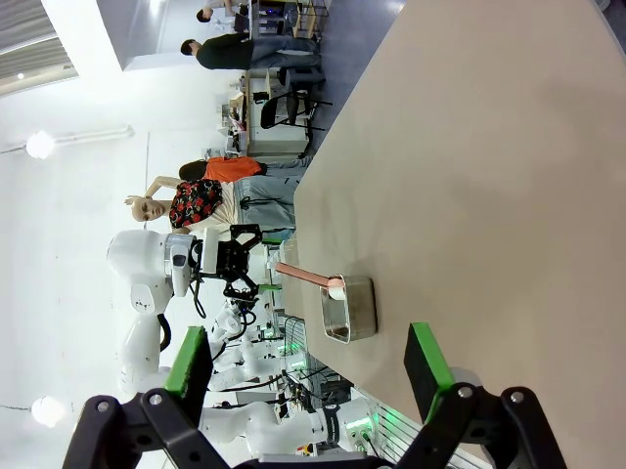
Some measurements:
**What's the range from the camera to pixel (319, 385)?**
~2088 millimeters

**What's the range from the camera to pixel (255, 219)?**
~1943 millimeters

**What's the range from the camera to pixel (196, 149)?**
~4856 millimeters

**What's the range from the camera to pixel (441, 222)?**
~410 millimeters

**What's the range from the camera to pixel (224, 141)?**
~5012 millimeters

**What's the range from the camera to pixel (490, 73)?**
~295 millimeters

